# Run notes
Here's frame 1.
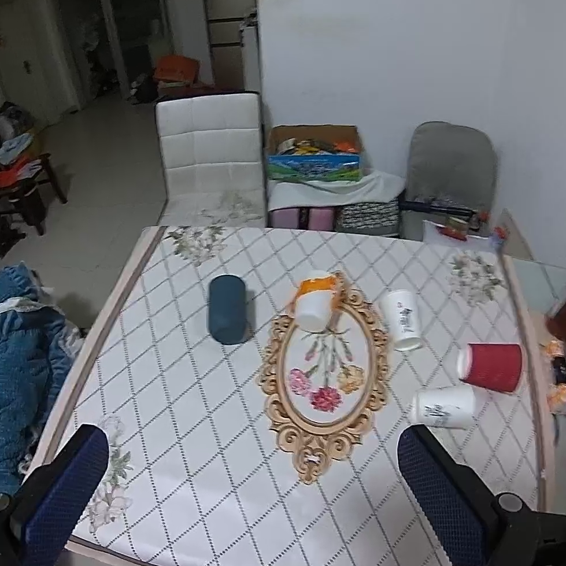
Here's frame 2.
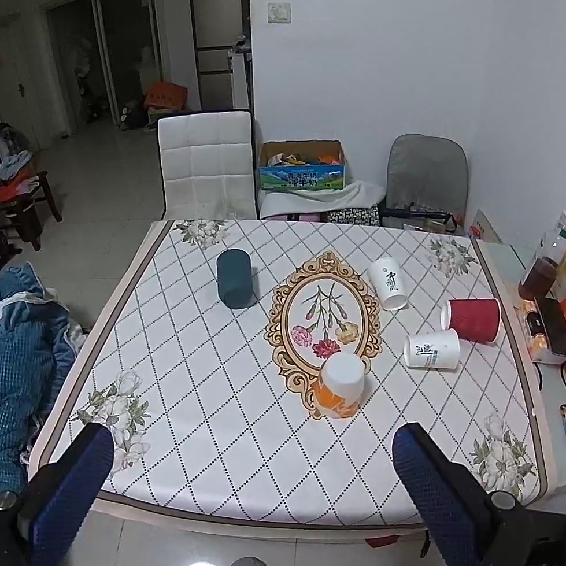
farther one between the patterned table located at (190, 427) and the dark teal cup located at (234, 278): the dark teal cup
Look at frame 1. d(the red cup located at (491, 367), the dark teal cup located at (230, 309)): 462 mm
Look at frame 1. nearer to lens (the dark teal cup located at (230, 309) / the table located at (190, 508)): the table
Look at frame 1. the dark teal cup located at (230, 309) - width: 70 mm
